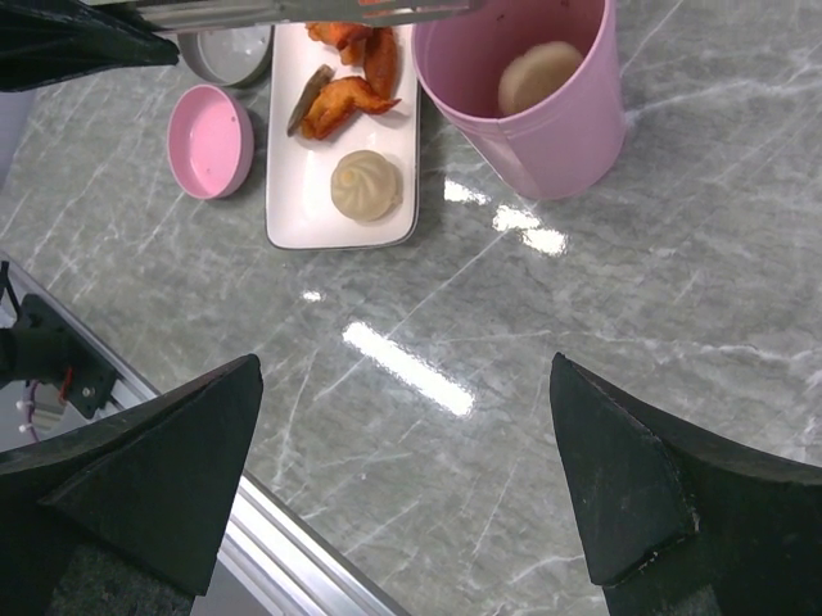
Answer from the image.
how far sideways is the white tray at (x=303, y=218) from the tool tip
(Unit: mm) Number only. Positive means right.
-106
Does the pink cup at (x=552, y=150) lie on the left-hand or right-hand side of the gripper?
right
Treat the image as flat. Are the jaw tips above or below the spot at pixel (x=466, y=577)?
above
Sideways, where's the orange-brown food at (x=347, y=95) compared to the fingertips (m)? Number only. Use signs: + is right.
-0.062
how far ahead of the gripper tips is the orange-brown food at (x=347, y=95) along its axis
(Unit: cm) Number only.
34.3
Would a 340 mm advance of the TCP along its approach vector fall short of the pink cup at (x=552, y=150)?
no
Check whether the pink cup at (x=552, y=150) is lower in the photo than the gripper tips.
no
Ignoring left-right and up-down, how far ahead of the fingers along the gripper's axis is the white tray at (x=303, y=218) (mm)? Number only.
282
